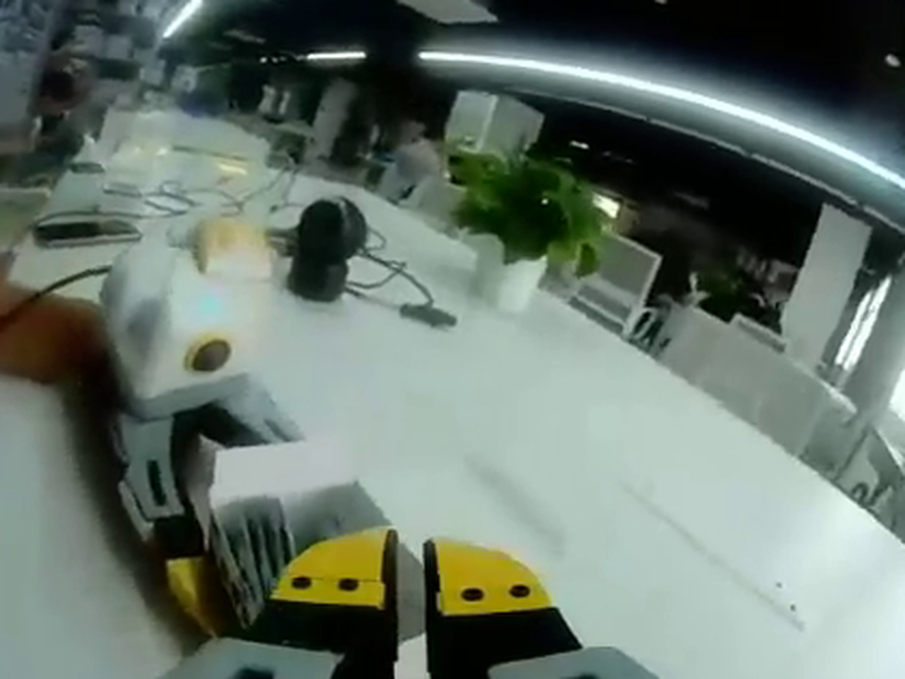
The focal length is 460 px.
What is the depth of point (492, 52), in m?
3.985
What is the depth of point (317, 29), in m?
4.504
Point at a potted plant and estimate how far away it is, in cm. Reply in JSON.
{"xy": [526, 203], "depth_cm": 81.2}
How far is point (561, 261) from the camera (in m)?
0.838
